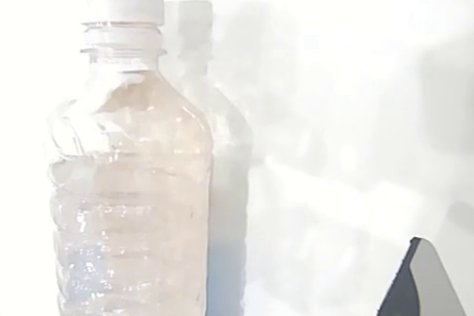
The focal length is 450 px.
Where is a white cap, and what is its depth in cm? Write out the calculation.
Location: (120, 3)
Edge pixels: (87, 4), (164, 6)
Span in pixels = sqrt((164 - 87)**2 + (6 - 4)**2) = 77 px
Physical span ~ 2.6 cm
Distance = focal length * physical span / span in pixels = 450 * 2.6 / 77 = 15.2 cm
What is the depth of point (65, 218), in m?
0.17
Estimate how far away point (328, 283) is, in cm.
18.7
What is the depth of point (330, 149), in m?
0.17
